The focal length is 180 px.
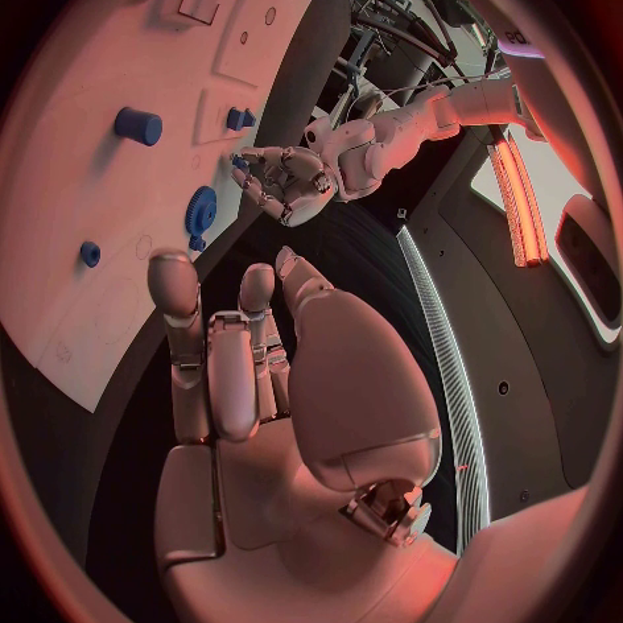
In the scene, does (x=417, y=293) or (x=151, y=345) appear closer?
(x=151, y=345)

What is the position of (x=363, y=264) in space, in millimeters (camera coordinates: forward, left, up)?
(1583, -482, 347)

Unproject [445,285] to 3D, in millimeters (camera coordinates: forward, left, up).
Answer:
(1825, -1653, 255)

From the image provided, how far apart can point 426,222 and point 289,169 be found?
10.044 ft

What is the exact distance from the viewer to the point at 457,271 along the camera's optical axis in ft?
5.597

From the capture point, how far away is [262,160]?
0.222m

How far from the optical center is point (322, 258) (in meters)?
1.242

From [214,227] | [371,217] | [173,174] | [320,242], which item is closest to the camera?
[173,174]

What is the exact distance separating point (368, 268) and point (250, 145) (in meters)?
1.496

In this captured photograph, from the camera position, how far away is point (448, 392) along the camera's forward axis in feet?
4.304

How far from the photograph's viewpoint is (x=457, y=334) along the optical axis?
1.497 meters

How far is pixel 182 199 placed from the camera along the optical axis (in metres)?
0.169

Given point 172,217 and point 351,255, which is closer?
point 172,217

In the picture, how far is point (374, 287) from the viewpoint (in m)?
1.486

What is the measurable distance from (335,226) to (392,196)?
173.7cm

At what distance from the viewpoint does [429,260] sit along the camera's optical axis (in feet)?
7.166

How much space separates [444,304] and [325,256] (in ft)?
5.183

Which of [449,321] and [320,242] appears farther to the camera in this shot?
[449,321]

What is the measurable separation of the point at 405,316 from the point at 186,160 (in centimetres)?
180.3

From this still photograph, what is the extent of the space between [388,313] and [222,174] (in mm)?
1417

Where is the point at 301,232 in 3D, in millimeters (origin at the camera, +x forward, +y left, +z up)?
(1251, 71, 461)

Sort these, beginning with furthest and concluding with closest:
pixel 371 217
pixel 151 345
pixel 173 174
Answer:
pixel 371 217 > pixel 151 345 > pixel 173 174

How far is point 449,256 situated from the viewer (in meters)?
1.862
